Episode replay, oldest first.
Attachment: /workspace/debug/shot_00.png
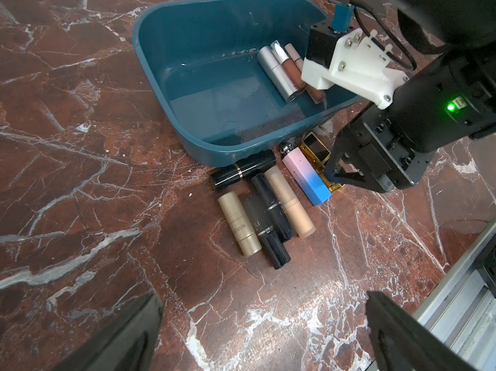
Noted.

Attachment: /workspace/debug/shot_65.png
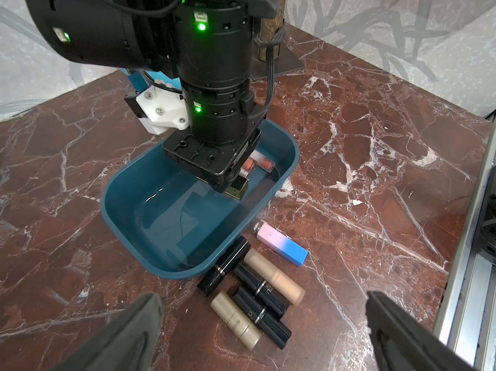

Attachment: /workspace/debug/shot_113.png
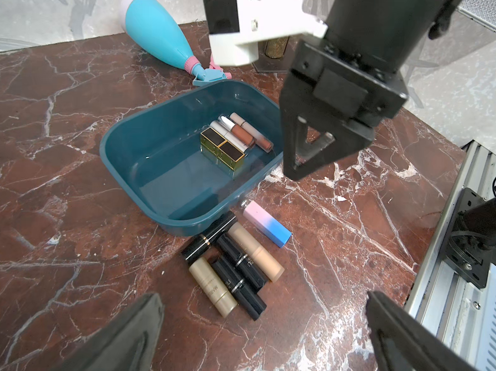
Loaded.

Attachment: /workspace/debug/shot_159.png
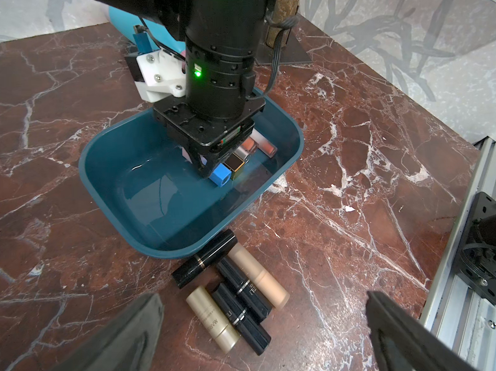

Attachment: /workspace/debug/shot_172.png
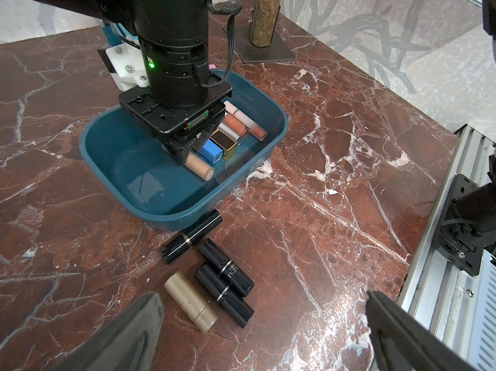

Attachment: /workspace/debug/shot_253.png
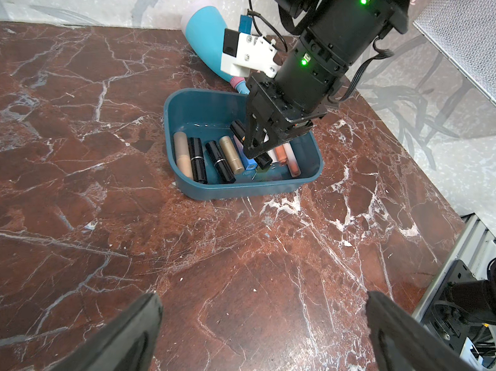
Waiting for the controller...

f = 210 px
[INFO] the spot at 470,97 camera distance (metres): 0.501
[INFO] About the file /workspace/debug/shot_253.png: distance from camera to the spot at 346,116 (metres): 0.569
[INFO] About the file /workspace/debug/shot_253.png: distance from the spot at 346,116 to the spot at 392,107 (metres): 0.221
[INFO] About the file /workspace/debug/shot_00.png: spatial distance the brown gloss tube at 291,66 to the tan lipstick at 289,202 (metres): 0.185
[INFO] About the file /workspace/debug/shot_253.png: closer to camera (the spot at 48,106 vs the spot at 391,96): spot at 48,106
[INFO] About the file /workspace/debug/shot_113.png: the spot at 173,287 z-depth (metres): 0.248
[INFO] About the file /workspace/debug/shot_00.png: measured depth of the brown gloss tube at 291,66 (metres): 0.293
